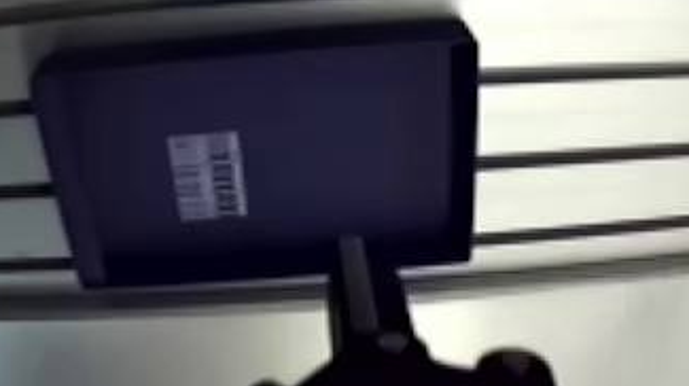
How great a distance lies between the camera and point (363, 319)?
0.133 metres

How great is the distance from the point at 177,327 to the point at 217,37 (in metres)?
0.176

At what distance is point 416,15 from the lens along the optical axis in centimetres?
38.6

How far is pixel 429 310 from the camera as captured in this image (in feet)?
1.528

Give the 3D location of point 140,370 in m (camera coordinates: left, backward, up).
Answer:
(0.123, -0.478, -0.109)

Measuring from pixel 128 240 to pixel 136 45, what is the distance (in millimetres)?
112

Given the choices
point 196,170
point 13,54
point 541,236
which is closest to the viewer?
point 13,54

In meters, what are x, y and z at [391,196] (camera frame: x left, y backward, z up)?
(-0.025, -0.430, -0.002)

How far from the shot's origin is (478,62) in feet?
1.211

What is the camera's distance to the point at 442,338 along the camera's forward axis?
18.90 inches

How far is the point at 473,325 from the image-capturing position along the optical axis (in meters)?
0.475

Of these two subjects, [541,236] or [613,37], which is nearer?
[613,37]

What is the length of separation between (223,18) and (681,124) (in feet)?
0.841

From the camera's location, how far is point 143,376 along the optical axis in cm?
48.1

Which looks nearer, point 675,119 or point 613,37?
point 613,37

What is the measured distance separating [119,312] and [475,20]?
256 mm

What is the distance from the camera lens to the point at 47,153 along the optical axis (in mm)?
374

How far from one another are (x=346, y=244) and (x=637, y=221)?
14.07 inches

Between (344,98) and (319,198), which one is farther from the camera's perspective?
(319,198)

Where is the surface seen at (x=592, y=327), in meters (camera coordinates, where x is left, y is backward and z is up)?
(-0.156, -0.489, -0.084)

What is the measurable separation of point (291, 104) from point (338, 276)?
25.6cm

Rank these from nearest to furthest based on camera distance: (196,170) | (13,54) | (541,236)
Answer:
1. (13,54)
2. (196,170)
3. (541,236)

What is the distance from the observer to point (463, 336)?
479 millimetres
